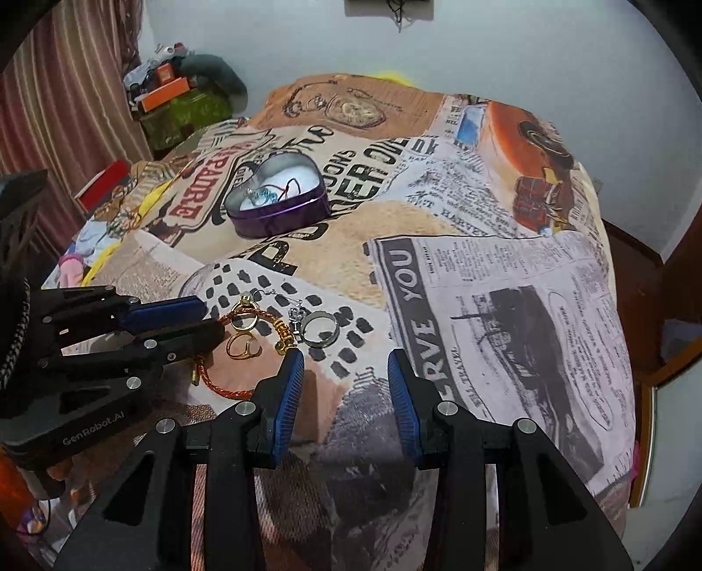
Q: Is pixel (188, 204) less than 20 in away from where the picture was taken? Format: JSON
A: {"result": true}
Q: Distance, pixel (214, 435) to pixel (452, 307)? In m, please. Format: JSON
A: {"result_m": 0.162}
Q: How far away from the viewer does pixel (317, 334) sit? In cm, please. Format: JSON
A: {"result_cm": 15.2}
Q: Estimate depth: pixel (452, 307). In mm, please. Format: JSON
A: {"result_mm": 176}
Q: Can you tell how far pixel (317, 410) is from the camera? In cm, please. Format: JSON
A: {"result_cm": 12.2}
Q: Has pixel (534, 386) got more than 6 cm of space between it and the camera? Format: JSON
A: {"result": true}
